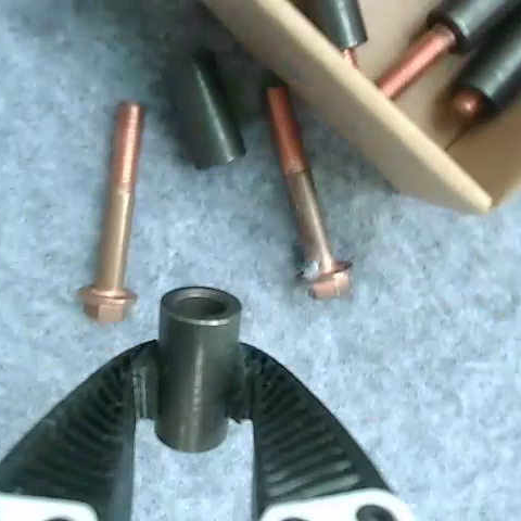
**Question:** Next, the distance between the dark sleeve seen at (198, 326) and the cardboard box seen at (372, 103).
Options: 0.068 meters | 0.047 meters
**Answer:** 0.068 meters

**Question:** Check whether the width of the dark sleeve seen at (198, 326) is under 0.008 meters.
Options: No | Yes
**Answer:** No

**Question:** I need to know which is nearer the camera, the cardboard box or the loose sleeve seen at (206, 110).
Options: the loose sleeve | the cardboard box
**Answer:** the cardboard box

